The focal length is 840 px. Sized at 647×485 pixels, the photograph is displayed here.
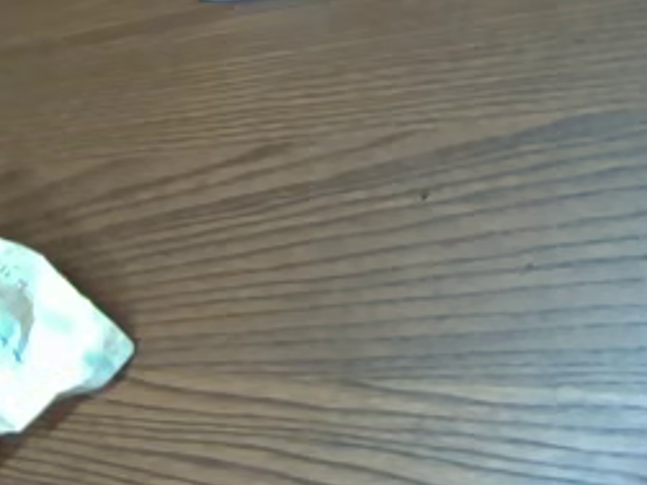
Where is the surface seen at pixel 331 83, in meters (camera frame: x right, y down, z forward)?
(0.004, -0.084, 0.436)

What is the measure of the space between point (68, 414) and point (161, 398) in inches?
2.31

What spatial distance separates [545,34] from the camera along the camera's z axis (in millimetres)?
393

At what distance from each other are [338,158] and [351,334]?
0.292ft

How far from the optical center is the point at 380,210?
0.404 metres

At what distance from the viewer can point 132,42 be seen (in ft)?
1.664

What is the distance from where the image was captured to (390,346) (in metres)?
0.384

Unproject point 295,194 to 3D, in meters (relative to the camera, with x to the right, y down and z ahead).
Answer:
(-0.015, -0.025, 0.427)

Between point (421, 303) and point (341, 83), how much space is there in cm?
12.6

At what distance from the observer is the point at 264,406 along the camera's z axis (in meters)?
0.402

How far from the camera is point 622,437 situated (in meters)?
0.334

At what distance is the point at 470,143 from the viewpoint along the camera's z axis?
15.54 inches

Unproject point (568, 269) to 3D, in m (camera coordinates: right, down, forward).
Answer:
(0.103, 0.011, 0.360)

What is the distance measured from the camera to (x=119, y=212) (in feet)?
1.548

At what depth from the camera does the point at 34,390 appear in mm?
427

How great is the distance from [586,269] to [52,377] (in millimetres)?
261

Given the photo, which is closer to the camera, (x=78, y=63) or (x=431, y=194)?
(x=431, y=194)

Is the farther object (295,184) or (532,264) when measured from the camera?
(295,184)

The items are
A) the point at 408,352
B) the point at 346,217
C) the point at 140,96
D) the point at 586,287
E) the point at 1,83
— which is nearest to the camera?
the point at 586,287

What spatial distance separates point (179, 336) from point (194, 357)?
0.015 meters

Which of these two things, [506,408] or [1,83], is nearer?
[506,408]

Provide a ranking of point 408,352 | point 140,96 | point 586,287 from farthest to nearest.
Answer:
point 140,96 → point 408,352 → point 586,287

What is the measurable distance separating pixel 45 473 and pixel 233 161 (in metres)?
0.190
